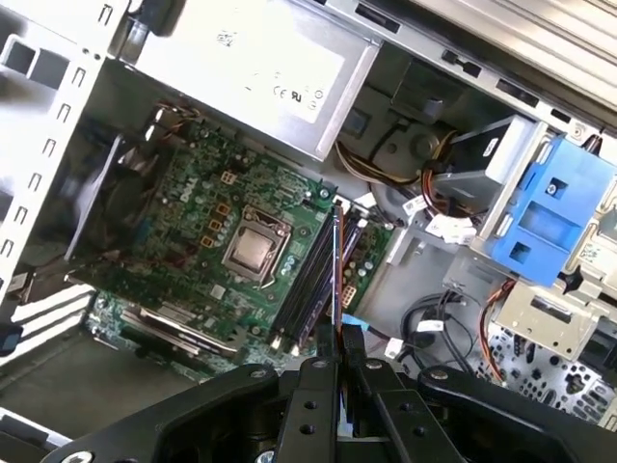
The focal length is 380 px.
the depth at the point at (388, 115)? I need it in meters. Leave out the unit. 0.379
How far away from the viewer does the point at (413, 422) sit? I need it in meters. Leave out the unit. 0.084
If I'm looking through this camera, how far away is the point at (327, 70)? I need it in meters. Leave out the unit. 0.229
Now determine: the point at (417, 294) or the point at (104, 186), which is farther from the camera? point at (417, 294)
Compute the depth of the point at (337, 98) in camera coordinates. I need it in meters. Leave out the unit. 0.231
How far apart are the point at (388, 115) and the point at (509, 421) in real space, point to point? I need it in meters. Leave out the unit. 0.335
